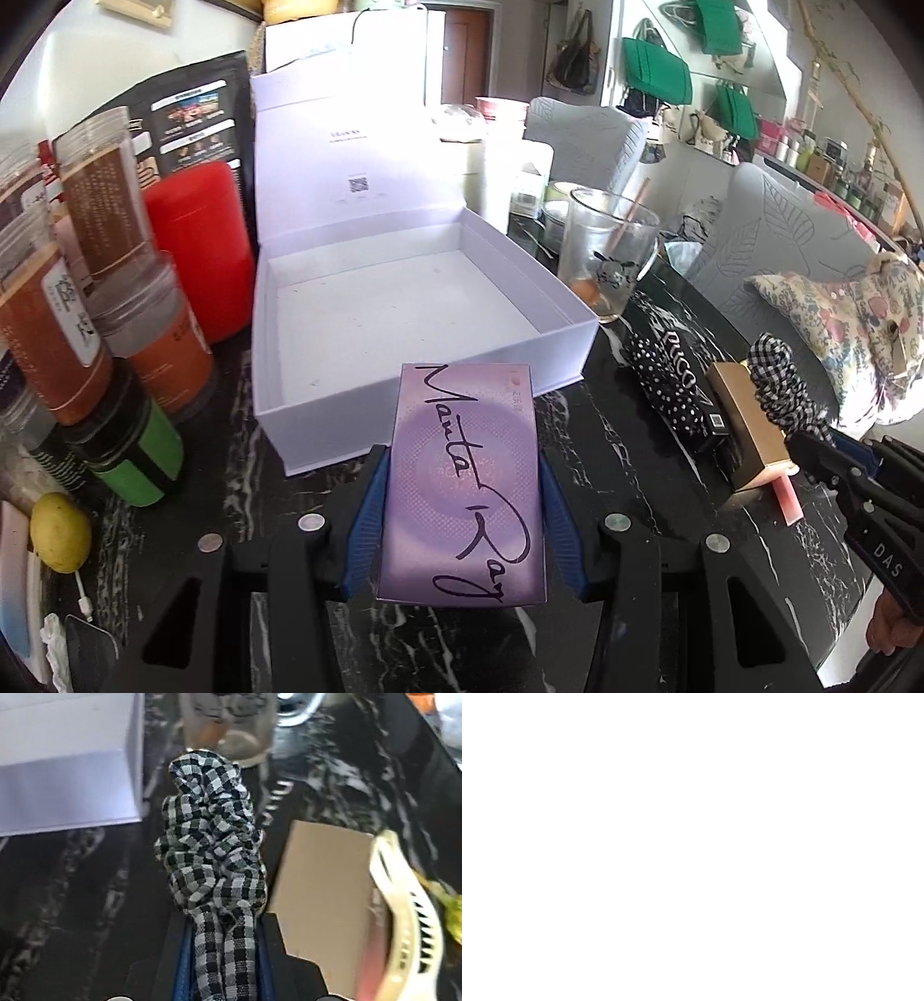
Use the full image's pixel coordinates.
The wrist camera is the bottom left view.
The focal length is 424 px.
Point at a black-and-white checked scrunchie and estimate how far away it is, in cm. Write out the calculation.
Location: (213, 840)
Endpoints: (177, 907), (267, 898)
Span in pixels = √((267 − 177)² + (907 − 898)²) = 90 px
Physical span ≈ 2.7 cm
Depth = focal length × physical span / span in pixels = 424 × 2.7 / 90 = 12.7 cm
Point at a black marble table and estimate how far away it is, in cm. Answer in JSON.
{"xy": [27, 929], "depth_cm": 22.0}
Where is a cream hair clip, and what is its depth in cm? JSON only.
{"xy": [405, 929], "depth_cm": 18.9}
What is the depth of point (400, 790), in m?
0.31
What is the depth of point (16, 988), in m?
0.19
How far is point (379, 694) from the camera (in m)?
0.45
